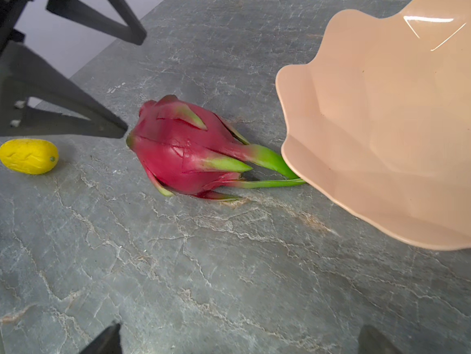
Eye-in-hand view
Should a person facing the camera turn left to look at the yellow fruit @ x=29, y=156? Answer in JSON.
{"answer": "no"}
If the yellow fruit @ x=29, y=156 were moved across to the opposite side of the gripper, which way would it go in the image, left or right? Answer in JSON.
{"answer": "right"}
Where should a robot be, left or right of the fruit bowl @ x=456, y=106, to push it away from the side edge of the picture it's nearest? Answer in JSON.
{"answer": "right"}
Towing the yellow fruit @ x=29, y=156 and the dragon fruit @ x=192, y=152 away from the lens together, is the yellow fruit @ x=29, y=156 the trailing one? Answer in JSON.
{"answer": "no"}
